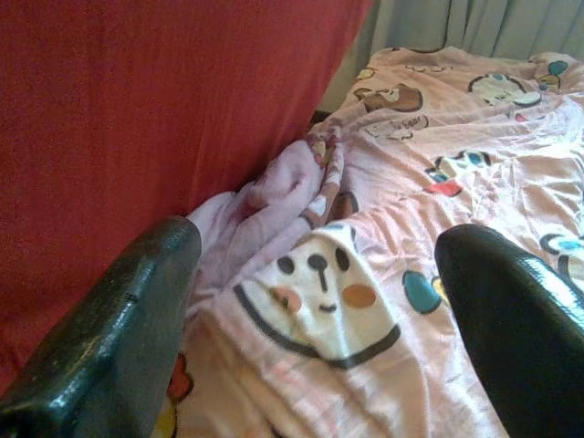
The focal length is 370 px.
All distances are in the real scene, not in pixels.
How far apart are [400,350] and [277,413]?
0.414 ft

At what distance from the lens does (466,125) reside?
0.803m

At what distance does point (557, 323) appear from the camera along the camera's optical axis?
2.35 inches

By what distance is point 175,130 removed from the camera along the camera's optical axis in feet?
1.120

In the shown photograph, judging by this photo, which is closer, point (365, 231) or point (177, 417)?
point (177, 417)

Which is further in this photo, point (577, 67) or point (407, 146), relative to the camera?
point (577, 67)

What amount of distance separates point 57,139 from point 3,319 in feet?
0.457

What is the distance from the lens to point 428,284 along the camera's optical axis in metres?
0.424

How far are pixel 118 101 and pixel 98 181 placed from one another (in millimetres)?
65

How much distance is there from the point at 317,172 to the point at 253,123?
0.138m

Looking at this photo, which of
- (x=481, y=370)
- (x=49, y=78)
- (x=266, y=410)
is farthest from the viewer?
(x=266, y=410)

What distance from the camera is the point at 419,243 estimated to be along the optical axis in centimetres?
47.2

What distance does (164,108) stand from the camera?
1.006ft

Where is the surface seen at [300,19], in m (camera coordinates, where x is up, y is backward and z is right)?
(0.232, -0.428, 0.009)

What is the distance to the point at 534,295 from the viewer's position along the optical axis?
0.065 metres

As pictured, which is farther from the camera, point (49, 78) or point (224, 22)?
point (224, 22)

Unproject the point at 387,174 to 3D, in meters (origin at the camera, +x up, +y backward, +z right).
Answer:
(0.075, -0.640, 0.165)

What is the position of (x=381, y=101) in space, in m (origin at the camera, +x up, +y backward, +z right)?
(0.284, -0.897, 0.219)

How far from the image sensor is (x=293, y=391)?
11.70 inches

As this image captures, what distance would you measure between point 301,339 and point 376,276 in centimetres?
13.5

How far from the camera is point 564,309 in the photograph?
6.1 cm

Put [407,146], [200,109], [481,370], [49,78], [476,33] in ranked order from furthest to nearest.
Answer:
[476,33]
[407,146]
[200,109]
[49,78]
[481,370]

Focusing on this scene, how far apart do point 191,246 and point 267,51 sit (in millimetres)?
366
